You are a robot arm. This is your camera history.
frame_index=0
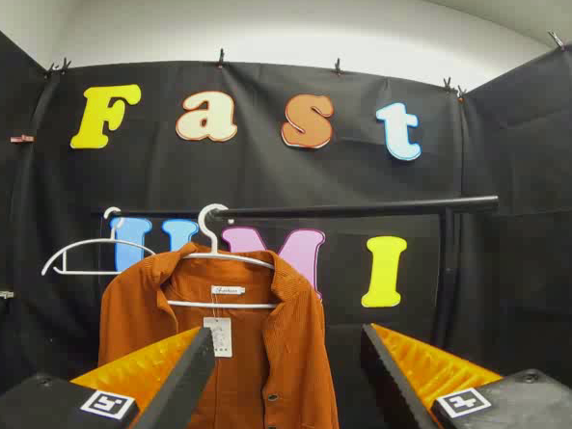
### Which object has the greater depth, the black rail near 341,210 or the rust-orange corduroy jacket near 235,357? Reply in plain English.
The rust-orange corduroy jacket is farther.

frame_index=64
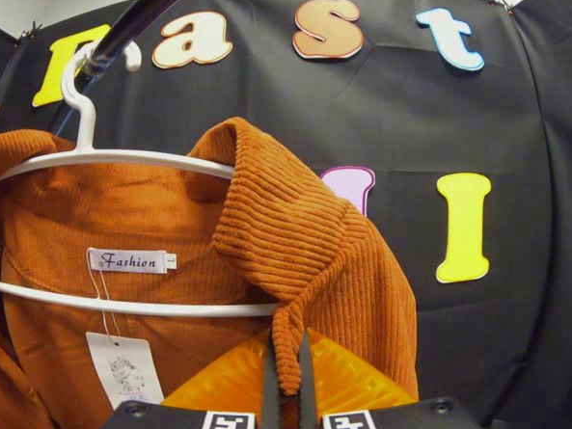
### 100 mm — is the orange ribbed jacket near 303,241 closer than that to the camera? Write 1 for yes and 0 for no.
0

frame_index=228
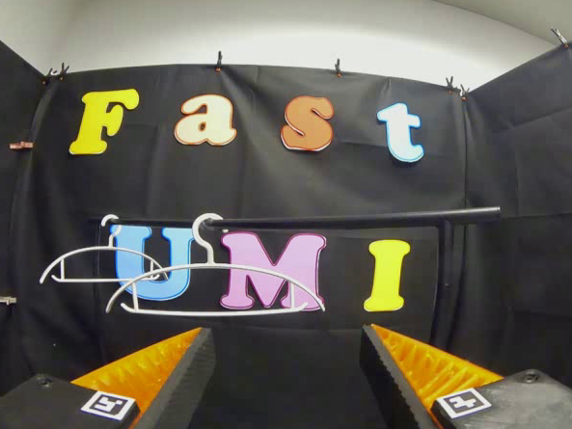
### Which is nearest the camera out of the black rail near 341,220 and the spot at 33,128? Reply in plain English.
It's the black rail near 341,220.

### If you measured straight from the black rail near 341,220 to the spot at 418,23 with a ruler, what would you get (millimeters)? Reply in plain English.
Roughly 2185 mm in a straight line.

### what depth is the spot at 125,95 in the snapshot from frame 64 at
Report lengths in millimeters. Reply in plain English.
I'd say 730 mm.

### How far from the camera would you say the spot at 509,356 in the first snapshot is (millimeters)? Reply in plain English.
Approximately 796 mm.

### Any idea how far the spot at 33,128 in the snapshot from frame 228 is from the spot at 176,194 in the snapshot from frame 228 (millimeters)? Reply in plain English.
~801 mm

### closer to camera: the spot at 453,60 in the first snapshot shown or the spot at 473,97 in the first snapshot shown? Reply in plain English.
The spot at 473,97 in the first snapshot shown is nearer the lens.

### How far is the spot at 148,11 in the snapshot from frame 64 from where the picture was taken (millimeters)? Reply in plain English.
I'd say 110 mm.

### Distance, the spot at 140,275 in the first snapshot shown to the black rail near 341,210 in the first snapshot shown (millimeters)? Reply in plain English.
340 mm

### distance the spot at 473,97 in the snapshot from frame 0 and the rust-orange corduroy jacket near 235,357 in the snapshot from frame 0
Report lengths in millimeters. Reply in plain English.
Around 1549 mm, point to point.

